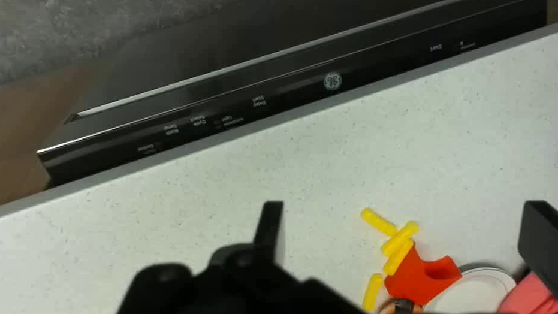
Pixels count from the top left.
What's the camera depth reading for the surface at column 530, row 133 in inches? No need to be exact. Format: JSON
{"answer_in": 19}
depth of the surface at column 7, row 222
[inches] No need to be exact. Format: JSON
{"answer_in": 17}
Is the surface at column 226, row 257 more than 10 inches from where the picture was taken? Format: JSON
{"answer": false}
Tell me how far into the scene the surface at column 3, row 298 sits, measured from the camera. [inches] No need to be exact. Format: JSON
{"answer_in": 18}
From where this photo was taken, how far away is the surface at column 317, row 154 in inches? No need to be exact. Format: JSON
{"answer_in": 18}
